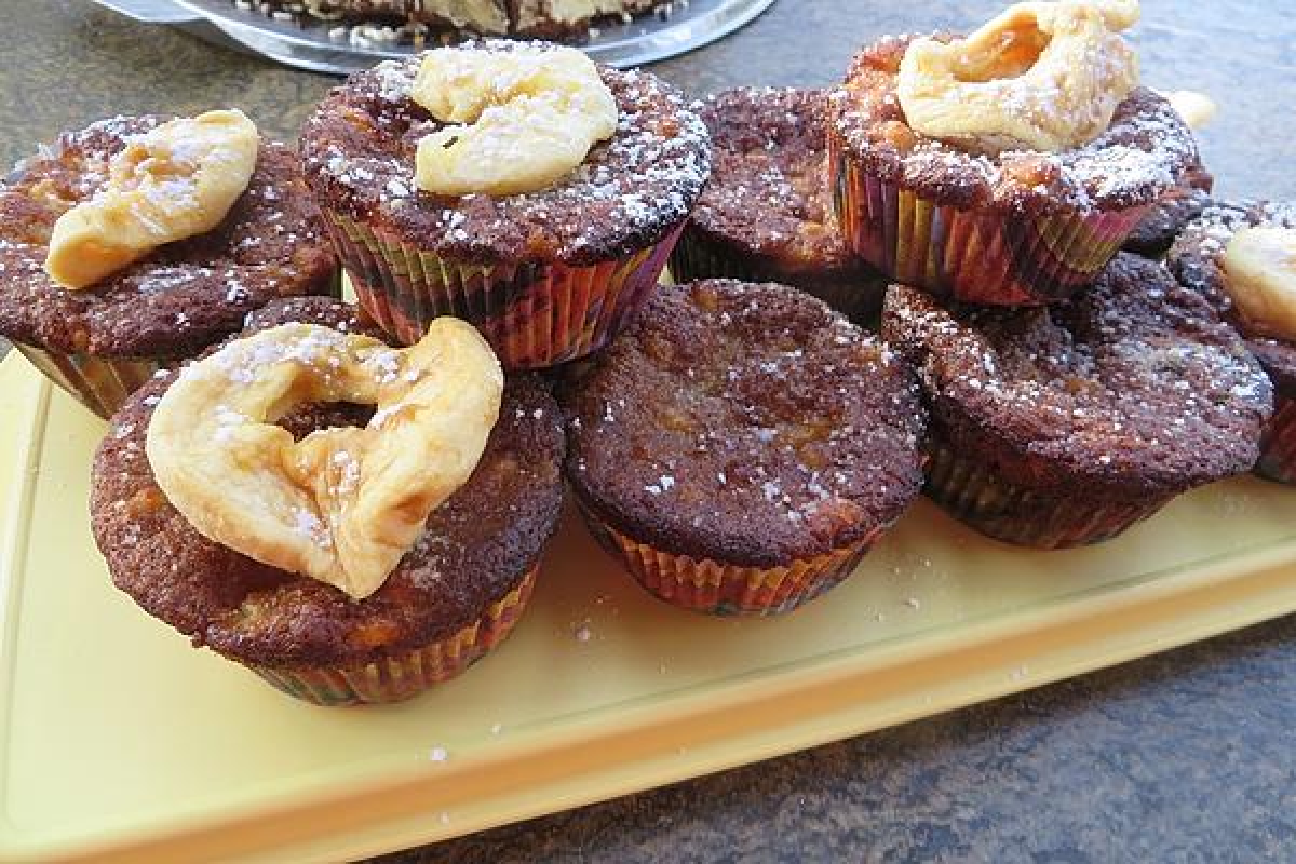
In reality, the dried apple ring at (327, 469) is 5.4 centimetres wide.
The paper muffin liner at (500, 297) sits 28.8 centimetres from the camera.
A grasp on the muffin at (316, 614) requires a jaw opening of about 7.0 centimetres.
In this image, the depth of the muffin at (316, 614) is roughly 25.9 centimetres.
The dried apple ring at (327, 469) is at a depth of 26.3 centimetres.
